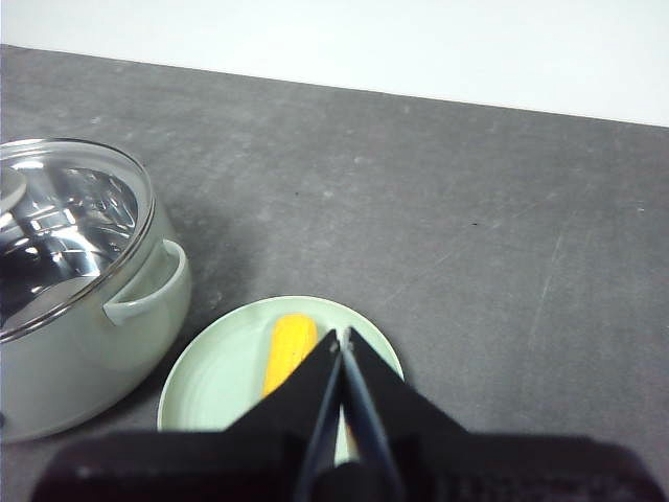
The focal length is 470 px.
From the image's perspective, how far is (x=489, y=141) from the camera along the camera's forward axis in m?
0.680

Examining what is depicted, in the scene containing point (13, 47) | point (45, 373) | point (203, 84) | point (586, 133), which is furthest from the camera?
point (13, 47)

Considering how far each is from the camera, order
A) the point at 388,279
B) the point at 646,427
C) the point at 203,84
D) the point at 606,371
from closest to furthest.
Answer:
the point at 646,427 < the point at 606,371 < the point at 388,279 < the point at 203,84

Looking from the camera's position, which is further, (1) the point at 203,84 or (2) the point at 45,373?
(1) the point at 203,84

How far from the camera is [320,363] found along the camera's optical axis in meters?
0.105

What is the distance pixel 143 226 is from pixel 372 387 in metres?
0.321

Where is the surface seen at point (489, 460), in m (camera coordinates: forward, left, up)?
(0.054, -0.017, -0.024)

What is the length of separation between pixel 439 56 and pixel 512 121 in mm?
149

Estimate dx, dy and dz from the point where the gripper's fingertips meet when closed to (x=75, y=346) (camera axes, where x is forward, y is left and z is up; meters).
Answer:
(0.194, 0.184, -0.041)

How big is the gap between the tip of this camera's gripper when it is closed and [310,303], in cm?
32.2

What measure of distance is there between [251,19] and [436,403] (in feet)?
2.177

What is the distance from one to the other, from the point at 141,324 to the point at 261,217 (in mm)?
241

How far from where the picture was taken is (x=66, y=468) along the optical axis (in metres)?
0.052

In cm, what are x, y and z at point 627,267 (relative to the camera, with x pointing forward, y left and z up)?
(50.7, -30.5, -1.9)

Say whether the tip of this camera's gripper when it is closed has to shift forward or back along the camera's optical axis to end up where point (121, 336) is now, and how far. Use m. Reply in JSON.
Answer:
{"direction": "forward", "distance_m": 0.220}

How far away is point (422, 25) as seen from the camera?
0.698 meters

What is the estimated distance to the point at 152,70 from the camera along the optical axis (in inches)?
33.84

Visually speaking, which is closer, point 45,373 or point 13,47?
point 45,373

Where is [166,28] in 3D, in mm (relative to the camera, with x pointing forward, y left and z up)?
(827, 308, 386)

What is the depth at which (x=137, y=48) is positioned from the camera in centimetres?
87.3

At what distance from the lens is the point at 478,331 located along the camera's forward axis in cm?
45.5

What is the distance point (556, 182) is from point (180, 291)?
1.576 feet

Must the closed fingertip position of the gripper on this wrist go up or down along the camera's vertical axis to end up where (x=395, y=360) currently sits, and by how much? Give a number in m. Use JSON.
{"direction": "down", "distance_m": 0.070}

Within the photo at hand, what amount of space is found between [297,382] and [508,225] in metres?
0.506

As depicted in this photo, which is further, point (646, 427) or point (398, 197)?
point (398, 197)

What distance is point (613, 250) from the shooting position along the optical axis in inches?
20.67

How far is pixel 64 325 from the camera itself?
1.027ft
